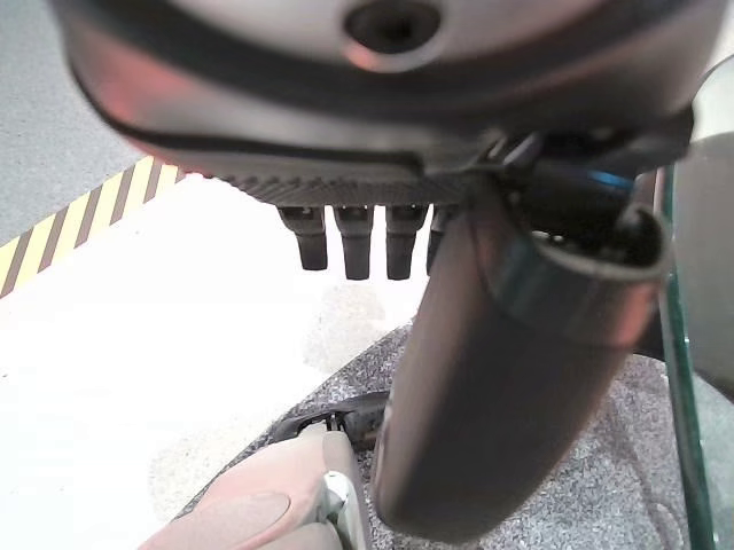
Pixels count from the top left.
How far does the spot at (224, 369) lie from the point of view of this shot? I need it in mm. 517 mm
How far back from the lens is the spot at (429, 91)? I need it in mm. 51 mm
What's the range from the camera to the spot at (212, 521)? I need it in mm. 161 mm
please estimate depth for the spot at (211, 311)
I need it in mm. 542 mm
